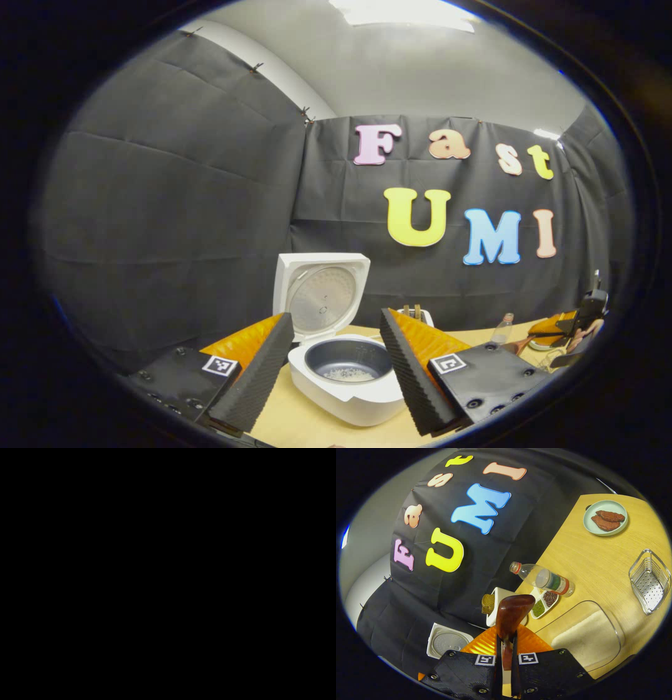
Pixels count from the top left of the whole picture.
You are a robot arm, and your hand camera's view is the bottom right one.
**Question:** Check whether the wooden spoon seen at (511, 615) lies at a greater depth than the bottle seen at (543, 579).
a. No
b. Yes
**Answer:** a

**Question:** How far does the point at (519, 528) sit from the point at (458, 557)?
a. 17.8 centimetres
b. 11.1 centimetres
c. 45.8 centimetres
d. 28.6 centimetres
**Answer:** c

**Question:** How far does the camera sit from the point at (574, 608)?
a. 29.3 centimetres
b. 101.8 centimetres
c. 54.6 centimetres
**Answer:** a

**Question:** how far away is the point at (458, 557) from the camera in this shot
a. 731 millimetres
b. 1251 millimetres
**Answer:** a

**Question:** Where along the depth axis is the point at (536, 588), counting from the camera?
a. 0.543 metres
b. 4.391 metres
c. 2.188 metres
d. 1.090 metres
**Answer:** a

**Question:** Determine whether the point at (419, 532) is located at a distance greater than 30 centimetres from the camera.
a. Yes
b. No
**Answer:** a

